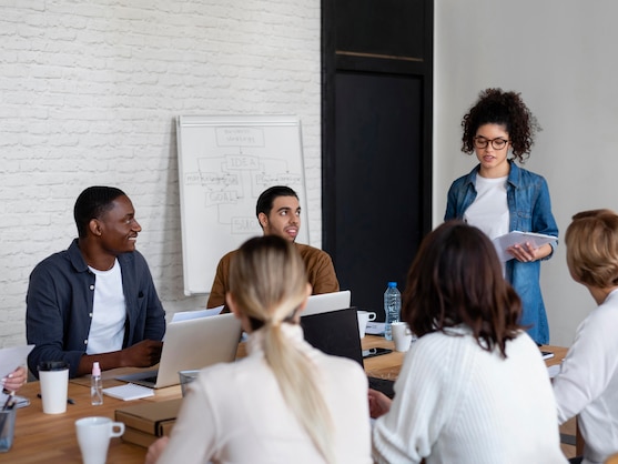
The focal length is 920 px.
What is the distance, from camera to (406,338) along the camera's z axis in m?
3.27

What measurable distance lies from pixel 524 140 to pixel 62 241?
2.30 meters

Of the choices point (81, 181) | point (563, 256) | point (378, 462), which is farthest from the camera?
point (563, 256)

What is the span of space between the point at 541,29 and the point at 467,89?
67cm

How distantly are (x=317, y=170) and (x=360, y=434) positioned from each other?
4161mm

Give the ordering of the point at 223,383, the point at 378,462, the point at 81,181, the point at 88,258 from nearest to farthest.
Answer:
the point at 223,383, the point at 378,462, the point at 88,258, the point at 81,181

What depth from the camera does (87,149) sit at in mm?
4690

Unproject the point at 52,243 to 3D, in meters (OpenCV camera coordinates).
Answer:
(-1.28, 0.06, 4.57)

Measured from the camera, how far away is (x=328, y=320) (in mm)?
2639

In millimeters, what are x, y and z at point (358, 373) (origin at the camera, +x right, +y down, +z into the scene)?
(90, 256, 1660)

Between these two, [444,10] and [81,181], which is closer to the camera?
[81,181]

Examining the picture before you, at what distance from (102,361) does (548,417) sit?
1.51m

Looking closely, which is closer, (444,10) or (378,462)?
(378,462)

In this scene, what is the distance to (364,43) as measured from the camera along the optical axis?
5925 mm

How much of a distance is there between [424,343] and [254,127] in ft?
11.8

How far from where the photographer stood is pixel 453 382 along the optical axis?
6.01ft

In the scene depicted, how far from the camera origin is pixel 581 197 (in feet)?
18.4

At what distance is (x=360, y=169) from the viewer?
601cm

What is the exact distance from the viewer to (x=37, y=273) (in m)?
3.13

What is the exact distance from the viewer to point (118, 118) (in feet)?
15.8

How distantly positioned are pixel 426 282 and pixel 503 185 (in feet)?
7.31

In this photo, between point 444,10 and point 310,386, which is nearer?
point 310,386

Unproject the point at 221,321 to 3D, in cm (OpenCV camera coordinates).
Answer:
(-26, 26, 268)
